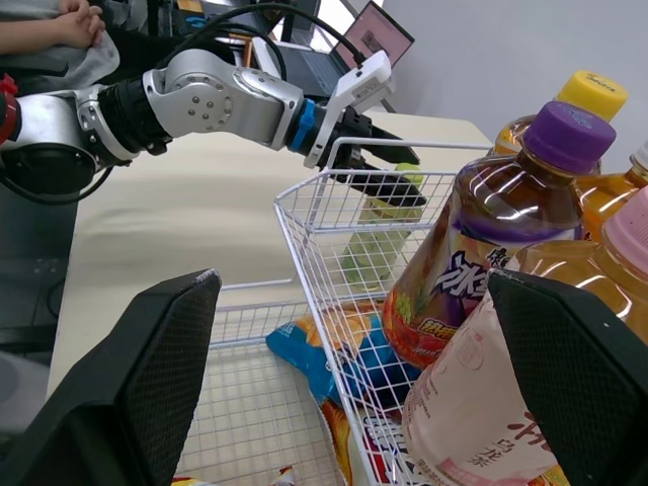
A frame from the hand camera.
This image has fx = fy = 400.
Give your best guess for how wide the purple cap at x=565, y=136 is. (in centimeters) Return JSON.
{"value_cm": 2.8}
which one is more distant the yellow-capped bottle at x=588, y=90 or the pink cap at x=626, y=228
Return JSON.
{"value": "yellow-capped bottle"}
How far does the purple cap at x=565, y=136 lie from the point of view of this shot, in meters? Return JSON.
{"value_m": 0.151}
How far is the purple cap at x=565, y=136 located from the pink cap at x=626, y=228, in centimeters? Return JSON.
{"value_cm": 5.1}
